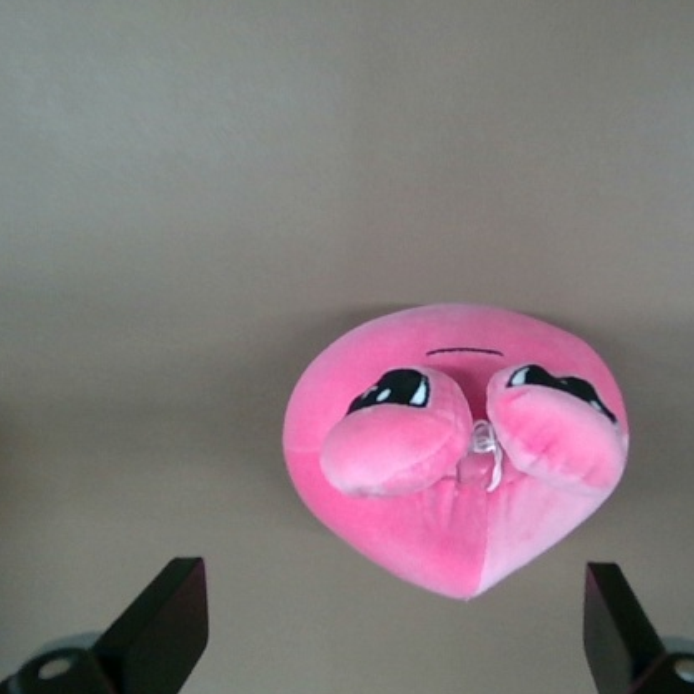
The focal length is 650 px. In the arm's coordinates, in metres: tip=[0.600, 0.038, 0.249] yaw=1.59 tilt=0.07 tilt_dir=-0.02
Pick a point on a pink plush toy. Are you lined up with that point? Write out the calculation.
Pink plush toy: pixel (441, 425)
Where the gripper would land: (412, 490)
Offset right in the picture: about 0.010 m
Offset up in the picture: about 0.021 m
Picture right, in the arm's axes = (cos(yaw), sin(yaw)) = (cos(1.59), sin(1.59)) = (-0.019, 1.000)
Picture up, in the arm's axes = (-sin(yaw), cos(yaw)) = (-1.000, -0.019)
Move = offset right * picture right + offset up * picture up = 0.010 * (-0.019, 1.000) + 0.021 * (-1.000, -0.019) = (-0.021, 0.010) m
Target = tip + move = (0.600, 0.038) + (-0.021, 0.010) = (0.579, 0.048) m
Distance to move = sqrt((-0.021)^2 + 0.010^2) = 0.023 m
Lined up (within 0.02 m)? 0.023 >= 0.02, so no
